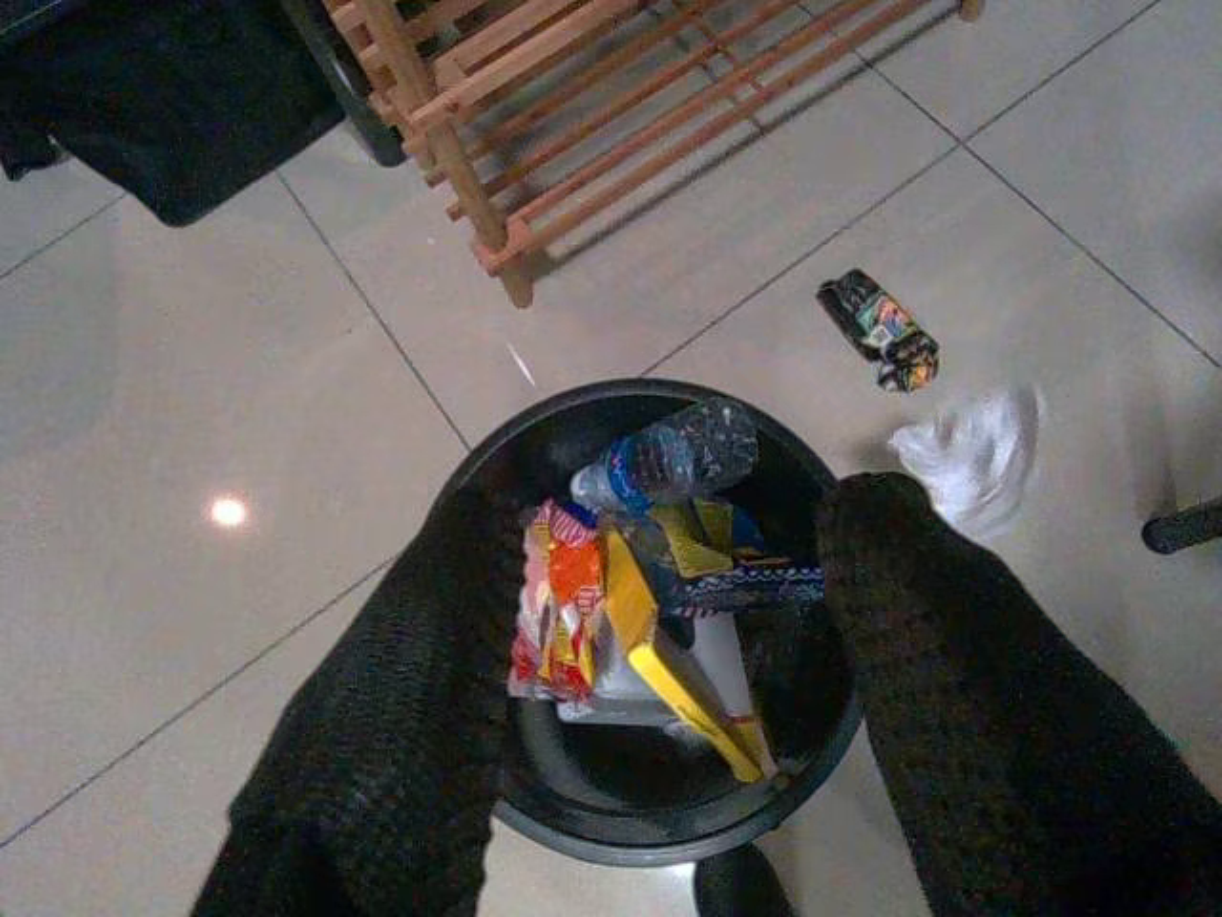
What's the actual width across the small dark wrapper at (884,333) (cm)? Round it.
5 cm

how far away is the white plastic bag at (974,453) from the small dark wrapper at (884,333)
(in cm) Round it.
13 cm

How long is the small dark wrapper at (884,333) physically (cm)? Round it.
12 cm

